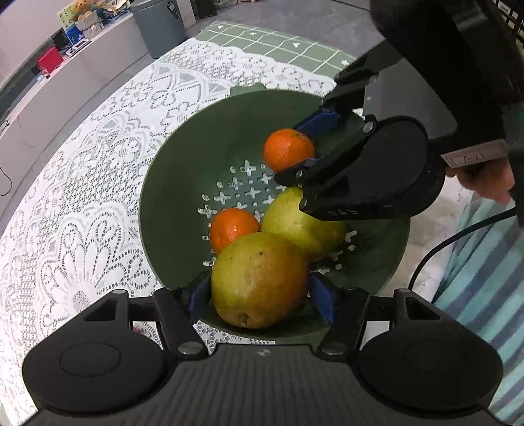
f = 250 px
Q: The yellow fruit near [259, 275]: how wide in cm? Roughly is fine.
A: 6 cm
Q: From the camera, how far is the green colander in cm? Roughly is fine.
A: 24 cm
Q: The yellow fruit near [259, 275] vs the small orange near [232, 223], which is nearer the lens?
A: the yellow fruit
